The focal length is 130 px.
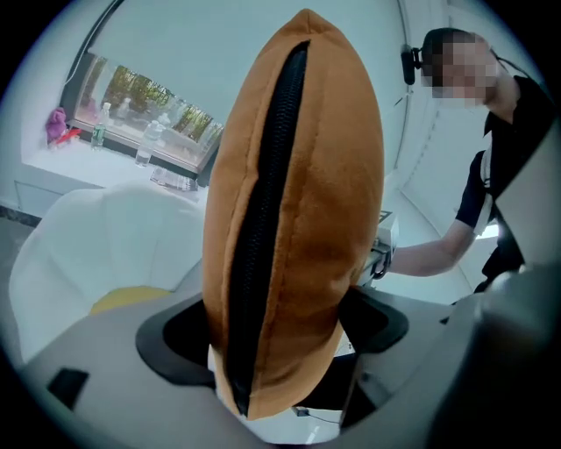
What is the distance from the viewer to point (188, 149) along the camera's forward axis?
2.381 ft

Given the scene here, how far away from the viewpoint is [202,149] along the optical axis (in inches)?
29.58

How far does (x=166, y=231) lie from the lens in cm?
38.8

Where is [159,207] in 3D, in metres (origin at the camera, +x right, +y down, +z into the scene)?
(-0.426, -0.058, 0.366)

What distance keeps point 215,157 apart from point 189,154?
0.270 m

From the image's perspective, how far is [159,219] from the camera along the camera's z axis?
368mm

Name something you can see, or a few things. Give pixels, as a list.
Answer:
- cushion (298, 220)

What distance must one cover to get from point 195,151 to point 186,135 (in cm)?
12.8

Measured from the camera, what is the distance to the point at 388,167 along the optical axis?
1971 mm

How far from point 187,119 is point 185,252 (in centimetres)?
80.5

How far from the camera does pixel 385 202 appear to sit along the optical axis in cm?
280.2

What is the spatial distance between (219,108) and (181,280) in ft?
2.589

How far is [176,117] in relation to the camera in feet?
1.795

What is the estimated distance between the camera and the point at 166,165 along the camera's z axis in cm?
55.9

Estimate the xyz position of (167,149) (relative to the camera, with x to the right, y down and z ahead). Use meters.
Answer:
(-0.712, -0.472, 0.619)
